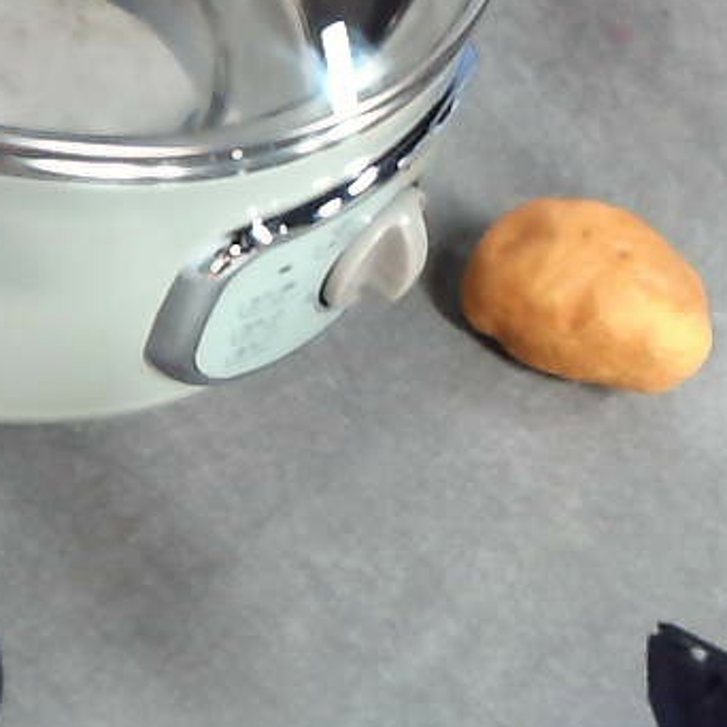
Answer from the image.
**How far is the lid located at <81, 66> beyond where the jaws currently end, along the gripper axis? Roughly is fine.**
Approx. 25 cm

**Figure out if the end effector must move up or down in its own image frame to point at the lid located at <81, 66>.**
Up

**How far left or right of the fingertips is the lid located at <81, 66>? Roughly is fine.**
Left by 9 cm

